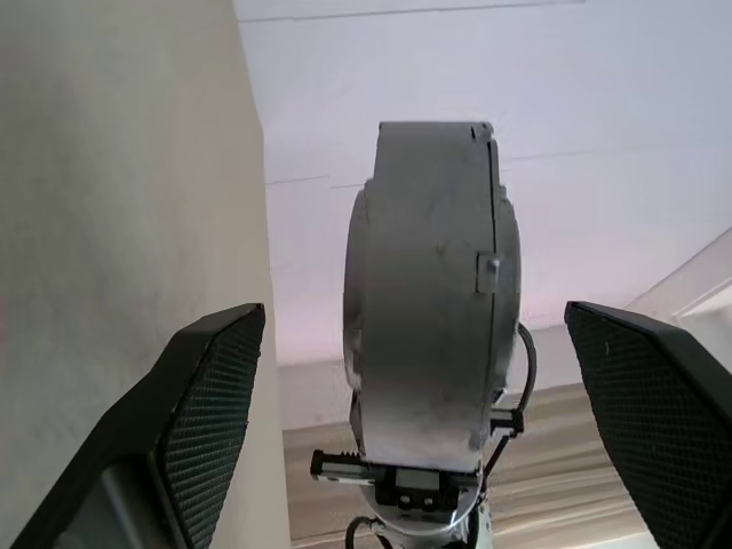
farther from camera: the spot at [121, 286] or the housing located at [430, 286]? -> The spot at [121, 286]
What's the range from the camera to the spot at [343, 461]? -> 23 cm
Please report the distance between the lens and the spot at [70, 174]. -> 17 cm
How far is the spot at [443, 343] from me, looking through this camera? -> 9 cm
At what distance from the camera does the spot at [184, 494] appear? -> 6 cm
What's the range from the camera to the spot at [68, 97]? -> 17 cm
